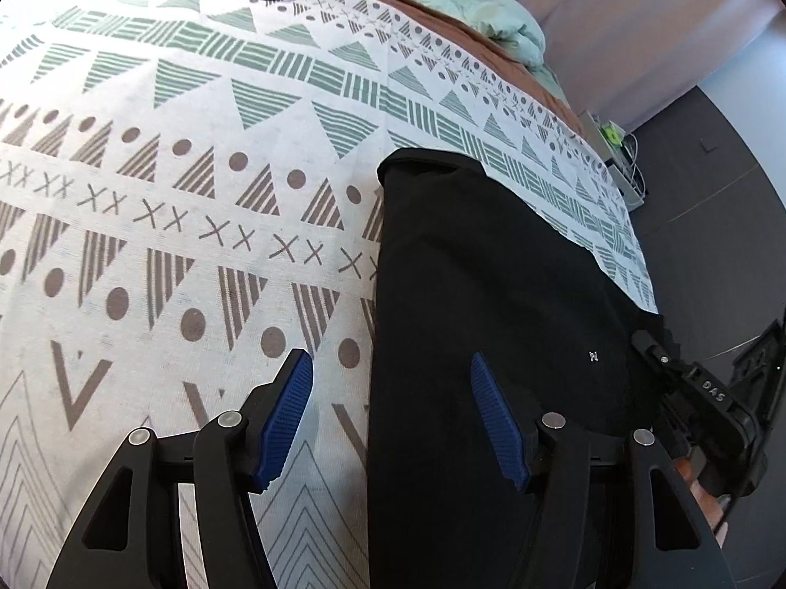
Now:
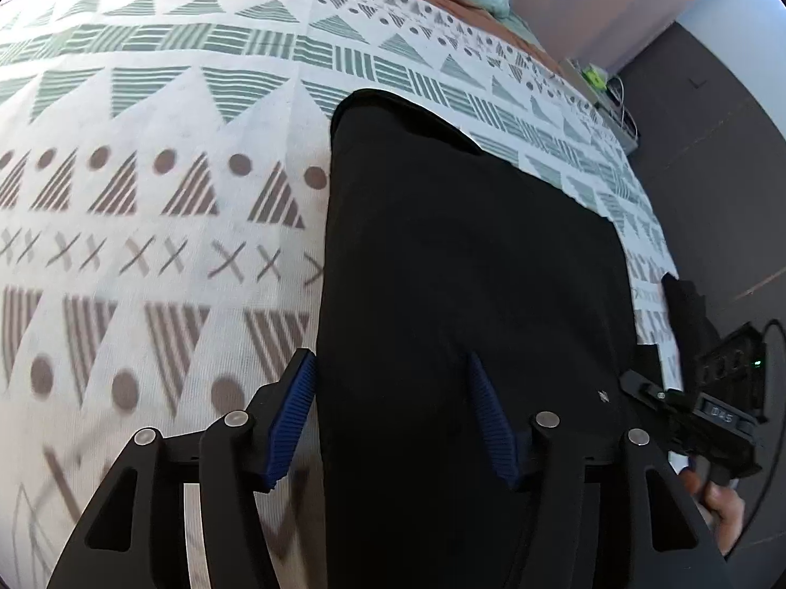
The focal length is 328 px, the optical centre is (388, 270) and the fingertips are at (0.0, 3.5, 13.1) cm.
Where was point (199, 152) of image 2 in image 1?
[323, 178]
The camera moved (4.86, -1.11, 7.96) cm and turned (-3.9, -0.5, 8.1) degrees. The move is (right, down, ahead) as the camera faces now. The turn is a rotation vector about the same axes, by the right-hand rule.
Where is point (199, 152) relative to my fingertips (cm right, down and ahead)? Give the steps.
In image 1: (323, 178)
Lens distortion: too large to triangulate
Estimated depth ≈ 15.4 cm
Right of the camera ≈ -10.6 cm
Down from the camera ≈ -6.6 cm
From the fingertips = (right, down, depth) - fingertips = (-10.6, -6.6, 15.4) - (0.0, 3.5, 13.1) = (-10.6, -10.1, 2.3) cm
If I closed now, would that point be between the fingertips? no
